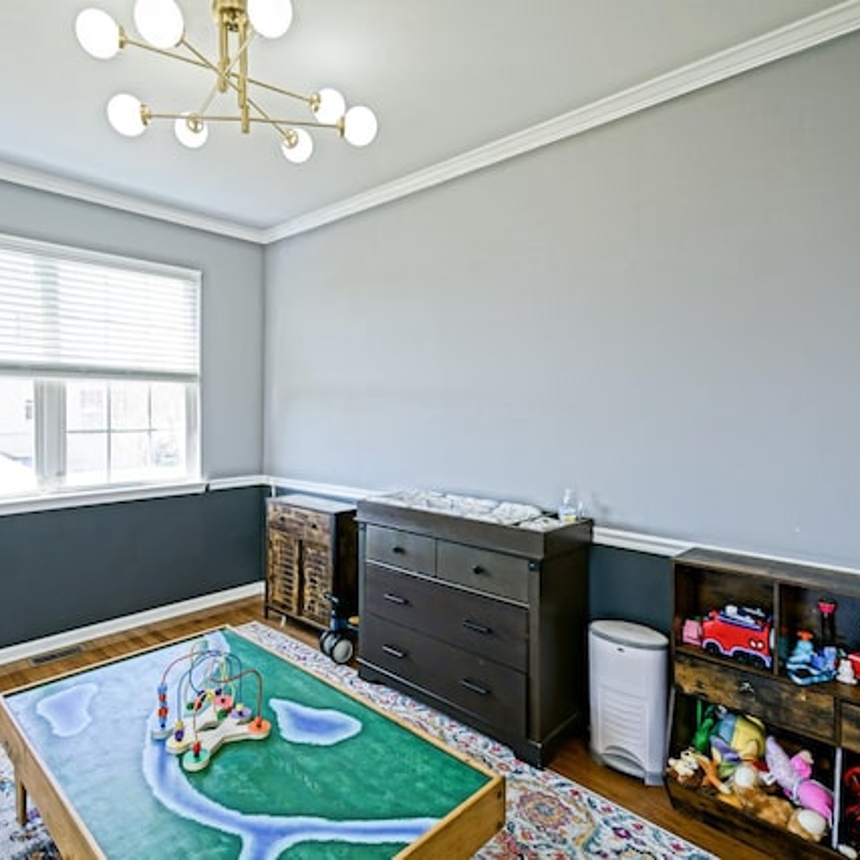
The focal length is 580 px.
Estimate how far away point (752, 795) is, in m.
1.89
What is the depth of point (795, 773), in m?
1.86
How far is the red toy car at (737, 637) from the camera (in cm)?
198.0
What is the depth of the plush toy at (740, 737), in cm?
201.2
